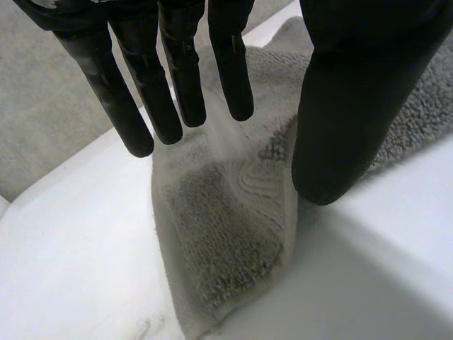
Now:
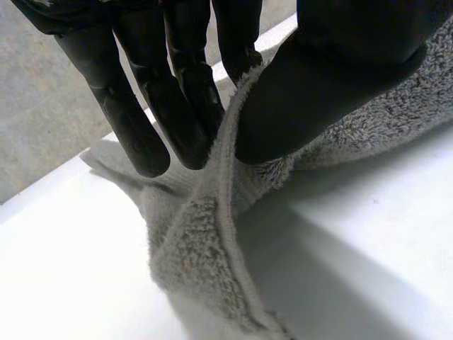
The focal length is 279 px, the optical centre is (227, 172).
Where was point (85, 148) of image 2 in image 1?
[99, 135]
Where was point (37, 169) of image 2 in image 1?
[55, 157]
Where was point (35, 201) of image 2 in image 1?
[54, 185]
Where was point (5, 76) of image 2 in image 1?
[23, 70]
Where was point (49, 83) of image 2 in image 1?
[63, 75]
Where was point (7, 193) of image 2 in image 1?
[29, 180]
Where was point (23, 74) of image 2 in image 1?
[39, 67]
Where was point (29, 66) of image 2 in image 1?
[44, 60]
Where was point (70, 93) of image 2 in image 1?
[82, 85]
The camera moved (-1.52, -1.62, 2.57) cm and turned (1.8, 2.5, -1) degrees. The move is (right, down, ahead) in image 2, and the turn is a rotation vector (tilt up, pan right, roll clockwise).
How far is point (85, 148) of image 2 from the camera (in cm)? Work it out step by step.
In image 1: (99, 135)
Lens distortion: small
Corrected for the turn = (99, 135) rotated by (-1.8, -2.5, 1) degrees = (85, 141)
Parallax in y = 141 - 148 = -7 px, too small to triangulate
Depth by eye: about 60.0 cm
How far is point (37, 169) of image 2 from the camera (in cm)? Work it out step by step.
In image 1: (55, 157)
Lens distortion: small
Corrected for the turn = (55, 157) rotated by (-1.8, -2.5, 1) degrees = (38, 162)
Parallax in y = 162 - 169 = -7 px, too small to triangulate
Depth by eye: about 57.4 cm
